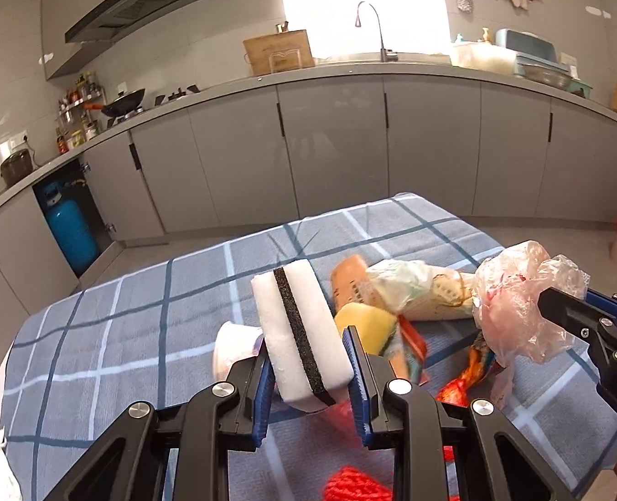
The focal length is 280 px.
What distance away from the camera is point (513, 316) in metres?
0.117

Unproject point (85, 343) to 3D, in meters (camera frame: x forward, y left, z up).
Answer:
(0.302, 0.329, -0.131)

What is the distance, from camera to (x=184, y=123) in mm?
1122

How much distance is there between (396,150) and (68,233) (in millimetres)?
1842

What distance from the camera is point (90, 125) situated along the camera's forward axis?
1.543 m

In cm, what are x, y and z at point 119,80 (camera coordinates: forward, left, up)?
(145.7, 139.1, 129.3)

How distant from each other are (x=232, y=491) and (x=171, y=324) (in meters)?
0.225

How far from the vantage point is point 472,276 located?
9.24 inches

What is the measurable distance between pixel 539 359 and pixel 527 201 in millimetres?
1423

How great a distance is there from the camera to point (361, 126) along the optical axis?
106.0 centimetres

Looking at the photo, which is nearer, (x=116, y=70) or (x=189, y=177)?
(x=189, y=177)

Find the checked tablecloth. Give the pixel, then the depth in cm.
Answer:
(119, 332), 31.9 cm

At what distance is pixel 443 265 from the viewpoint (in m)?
0.345

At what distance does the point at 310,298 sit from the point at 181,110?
1.315 metres

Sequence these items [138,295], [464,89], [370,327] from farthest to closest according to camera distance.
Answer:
[464,89]
[138,295]
[370,327]

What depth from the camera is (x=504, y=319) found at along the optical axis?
0.121m

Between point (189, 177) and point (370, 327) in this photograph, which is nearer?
point (370, 327)

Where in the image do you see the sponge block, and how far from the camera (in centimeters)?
(299, 338), 9.8 centimeters

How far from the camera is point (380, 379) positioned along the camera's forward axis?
3.18 inches

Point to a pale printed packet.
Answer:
(407,286)
